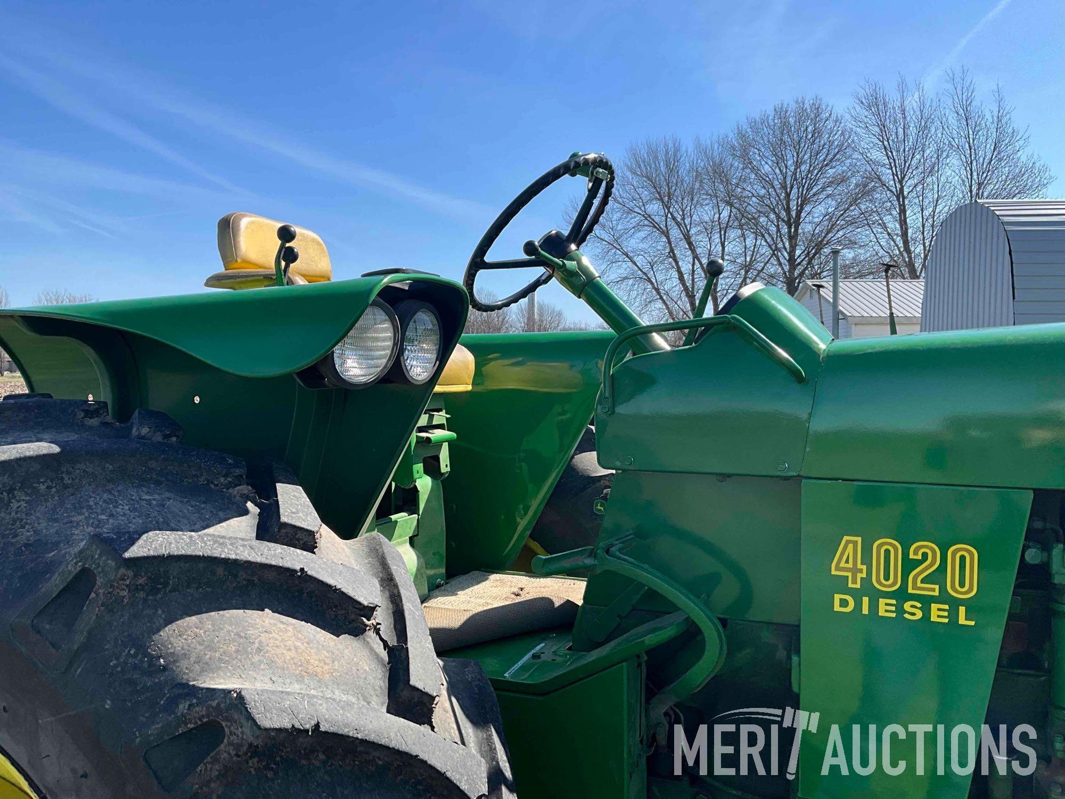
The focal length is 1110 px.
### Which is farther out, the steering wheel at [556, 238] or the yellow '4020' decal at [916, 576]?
The steering wheel.

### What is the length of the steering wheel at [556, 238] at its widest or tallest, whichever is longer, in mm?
400 mm.

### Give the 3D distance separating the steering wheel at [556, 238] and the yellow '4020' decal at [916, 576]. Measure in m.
0.901 m.

